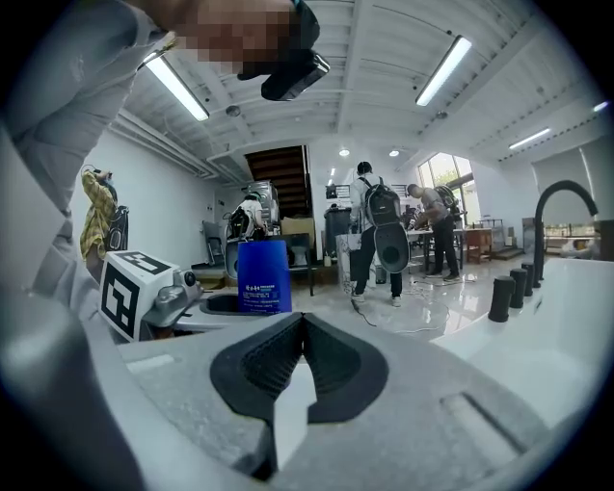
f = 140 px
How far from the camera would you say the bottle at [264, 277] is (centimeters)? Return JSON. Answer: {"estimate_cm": 12.8}
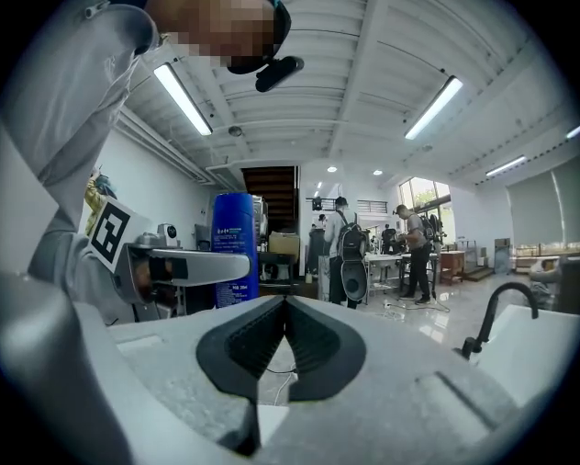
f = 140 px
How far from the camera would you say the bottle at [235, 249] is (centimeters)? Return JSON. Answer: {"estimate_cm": 13.6}
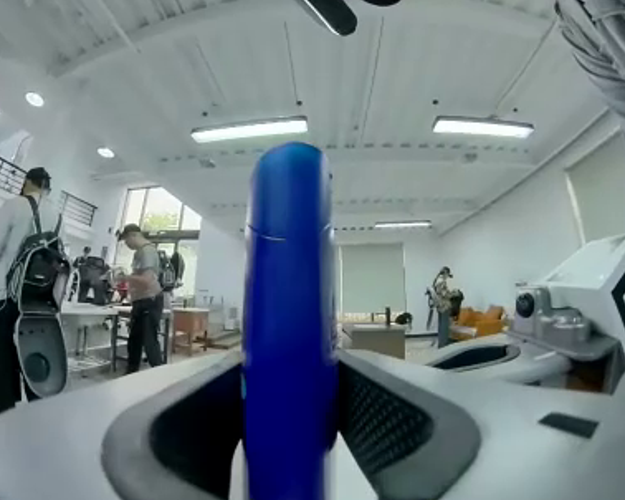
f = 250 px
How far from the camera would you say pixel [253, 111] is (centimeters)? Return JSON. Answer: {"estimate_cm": 235.0}
